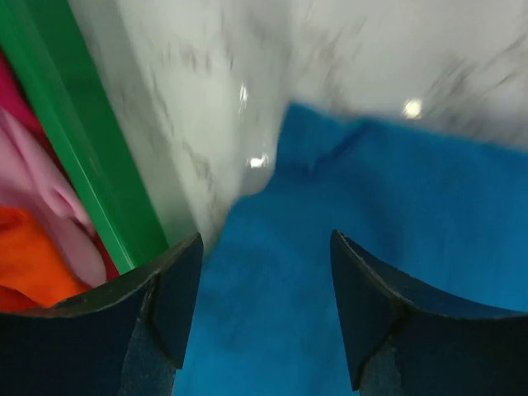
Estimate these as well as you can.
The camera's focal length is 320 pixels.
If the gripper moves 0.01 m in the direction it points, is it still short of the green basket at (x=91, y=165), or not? Yes
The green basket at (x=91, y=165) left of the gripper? Yes
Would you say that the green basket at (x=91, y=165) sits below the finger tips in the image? No
